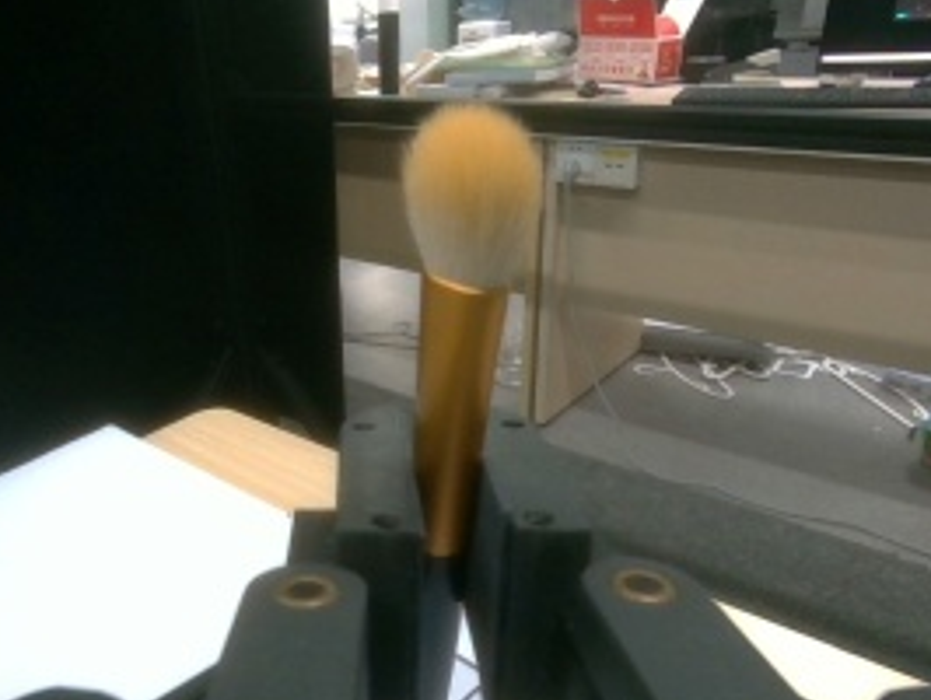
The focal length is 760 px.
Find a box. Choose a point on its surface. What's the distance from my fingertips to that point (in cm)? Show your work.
Where the fingertips would meet: at (423, 460), depth ≈ 11.2 cm
Box: at (628, 54), depth ≈ 162.4 cm
Forward = object depth - fingertip depth = 162.4 - 11.2 = 151.2 cm
Right of the fingertips ≈ 56.0 cm
Down from the fingertips ≈ -78.3 cm
Total distance = √(forward² + right² + down²) = √(151.2² + 56.0² + (-78.3)²) = 179.2 cm
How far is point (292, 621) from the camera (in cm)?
6.5
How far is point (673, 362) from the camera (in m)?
2.131
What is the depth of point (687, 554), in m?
1.426
